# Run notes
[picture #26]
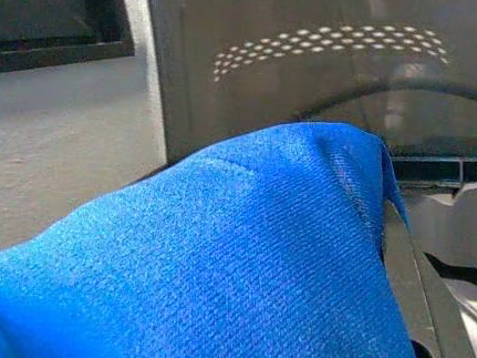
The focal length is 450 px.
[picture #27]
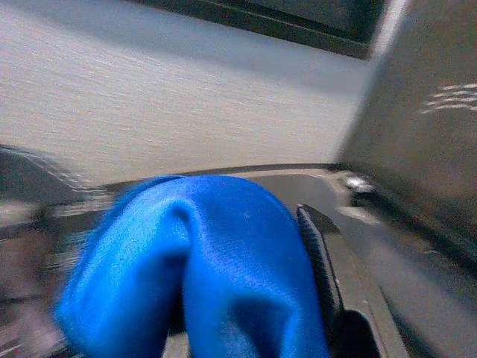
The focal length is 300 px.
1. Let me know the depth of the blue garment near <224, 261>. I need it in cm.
about 6.2 cm
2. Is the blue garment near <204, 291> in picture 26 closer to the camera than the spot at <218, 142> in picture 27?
yes
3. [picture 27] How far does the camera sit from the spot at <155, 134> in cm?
about 46.4 cm
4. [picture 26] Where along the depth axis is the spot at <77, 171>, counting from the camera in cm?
about 64.6 cm
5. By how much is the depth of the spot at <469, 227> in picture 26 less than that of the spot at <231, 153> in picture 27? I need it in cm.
12.9 cm
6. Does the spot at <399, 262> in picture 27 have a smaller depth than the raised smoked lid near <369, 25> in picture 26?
yes
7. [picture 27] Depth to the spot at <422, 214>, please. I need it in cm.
about 29.9 cm
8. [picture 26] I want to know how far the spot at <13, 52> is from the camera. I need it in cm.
about 58.1 cm
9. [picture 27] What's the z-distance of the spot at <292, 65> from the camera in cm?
about 49.0 cm
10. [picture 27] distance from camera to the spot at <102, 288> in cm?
about 6.7 cm
